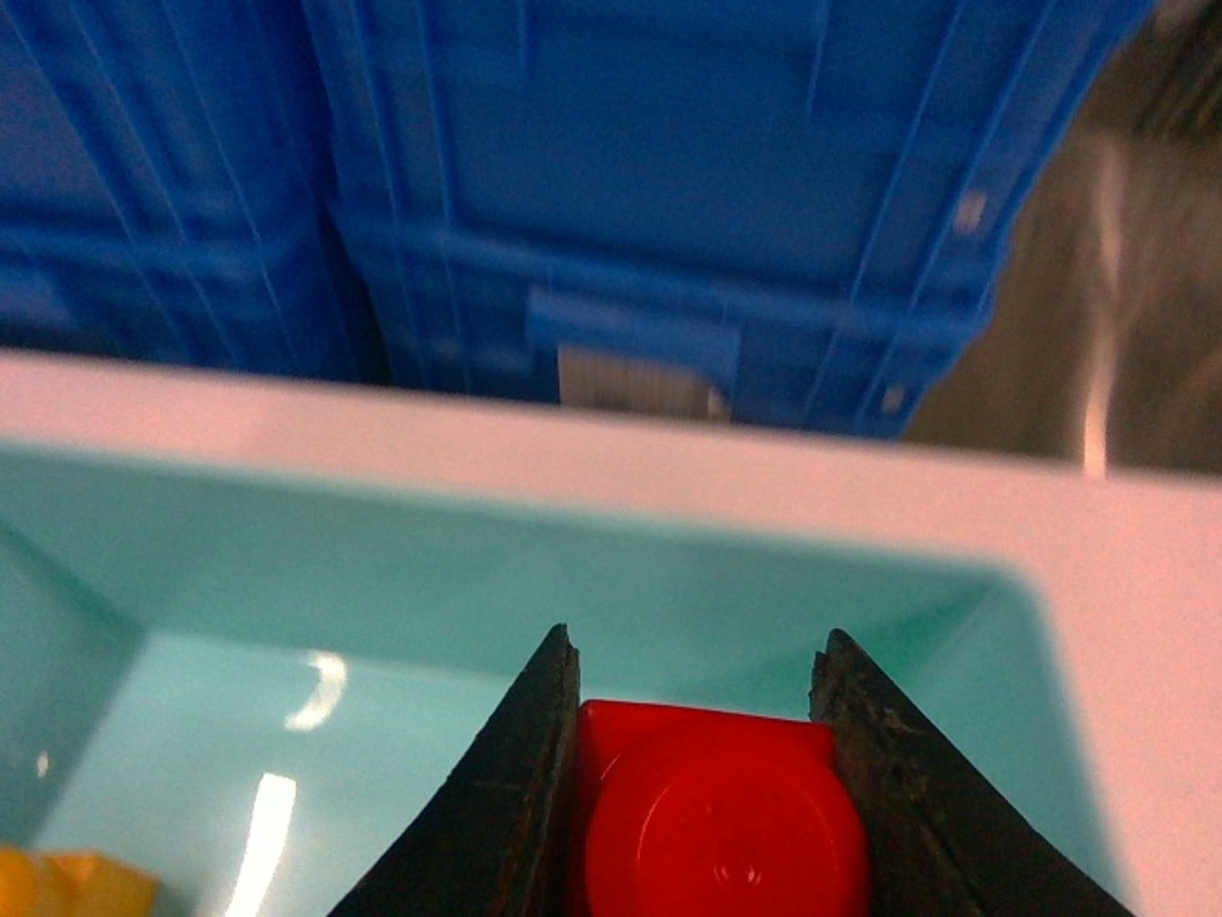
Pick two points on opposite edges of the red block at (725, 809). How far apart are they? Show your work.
Real span ≈ 2.8 cm
Opposite edges: (575, 809), (854, 809)
Apparent span = 854 − 575 = 279 px
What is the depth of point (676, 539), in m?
0.203
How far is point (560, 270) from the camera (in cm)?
35.3
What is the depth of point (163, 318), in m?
0.368
